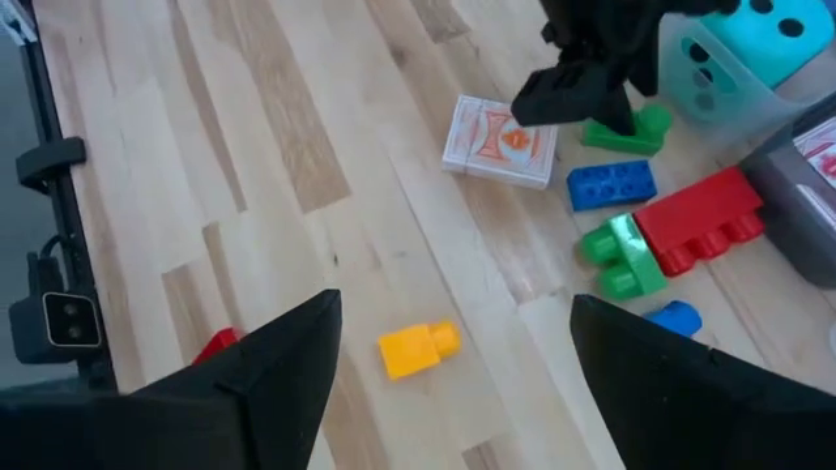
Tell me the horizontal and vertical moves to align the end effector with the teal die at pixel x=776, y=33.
0.251 m to the right; 0.087 m up
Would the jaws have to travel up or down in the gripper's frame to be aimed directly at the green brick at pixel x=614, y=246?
down
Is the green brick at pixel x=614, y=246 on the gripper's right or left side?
right
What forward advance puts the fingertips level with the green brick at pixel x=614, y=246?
0.210 m
